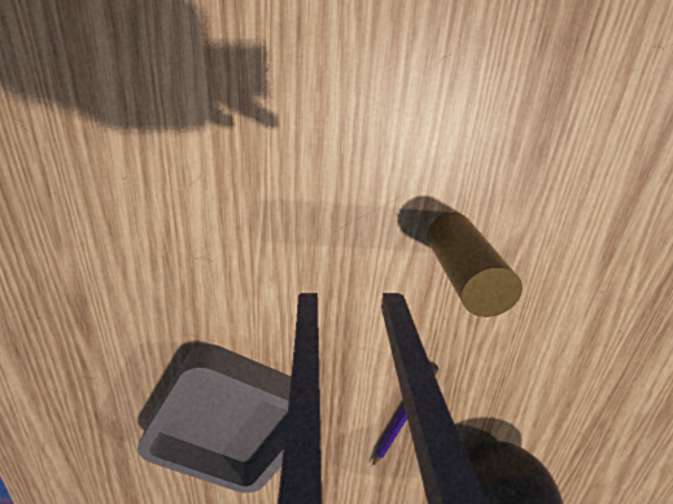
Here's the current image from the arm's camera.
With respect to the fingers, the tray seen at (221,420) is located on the left.
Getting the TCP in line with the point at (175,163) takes 0.08 m to the left and 0.00 m up.
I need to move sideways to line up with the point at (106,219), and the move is 0.12 m to the left.
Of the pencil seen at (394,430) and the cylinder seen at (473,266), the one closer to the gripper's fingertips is the cylinder.
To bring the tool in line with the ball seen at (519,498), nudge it right.
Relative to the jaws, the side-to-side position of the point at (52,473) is 0.22 m to the left.
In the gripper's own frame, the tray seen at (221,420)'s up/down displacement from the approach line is 0.19 m down.
